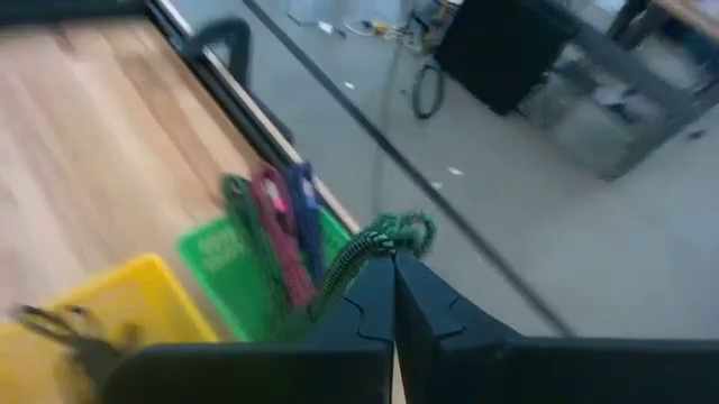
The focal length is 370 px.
Is the surface at column 345, row 379 at a shallower depth than the surface at column 480, row 120?

Yes

If I drew a straight line from the surface at column 688, row 89 to the surface at column 660, row 273, how long would it be?

3.5 ft

how far away is the surface at column 506, row 124 from the camera in this shot

7.2 ft

camera to the surface at column 688, row 89 distance pls

6.6 ft

